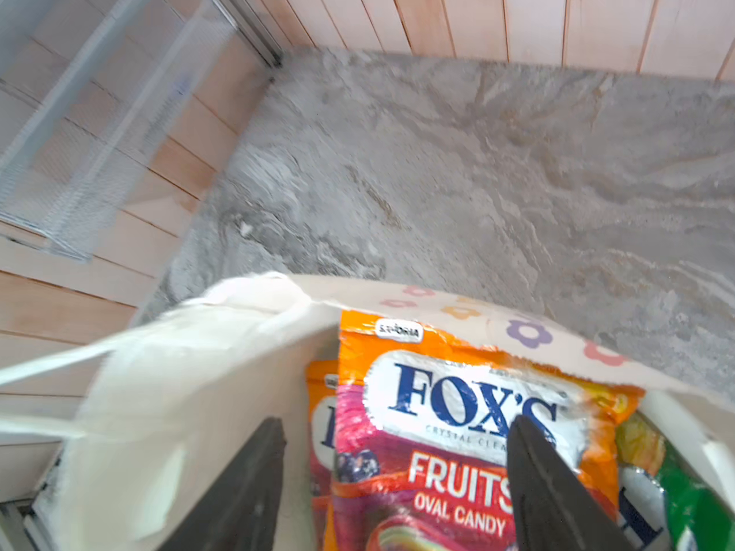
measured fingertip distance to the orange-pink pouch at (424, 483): 0.082 meters
